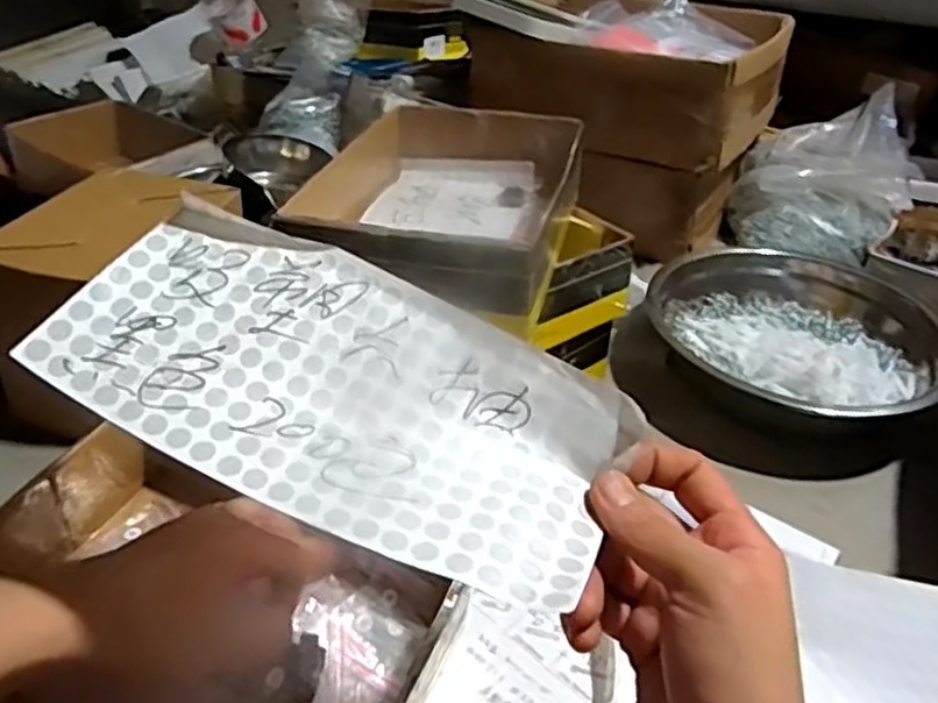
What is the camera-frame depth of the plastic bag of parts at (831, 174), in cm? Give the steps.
Edges: (727, 198), (912, 199)
Real size parallel to the image plane ≈ 21.2 cm
Size in pixels = √((912 - 727)² + (199 - 198)²) = 185 px
Focal length ≈ 770 px
Depth = focal length · real size / size in pixels = 770 · 21.2 / 185 = 88.2 cm
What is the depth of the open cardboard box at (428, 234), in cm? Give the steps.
Edges: (285, 202), (538, 313)
Real size parallel to the image plane ≈ 21.4 cm
Size in pixels = √((538 - 285)² + (313 - 202)²) = 276 px
Depth = focal length · real size / size in pixels = 770 · 21.4 / 276 = 59.7 cm
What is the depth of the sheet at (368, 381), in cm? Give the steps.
Edges: (82, 285), (601, 546)
Real size parallel to the image plane ≈ 24.8 cm
Size in pixels = √((601 - 82)² + (546 - 285)²) = 581 px
Depth = focal length · real size / size in pixels = 770 · 24.8 / 581 = 32.9 cm
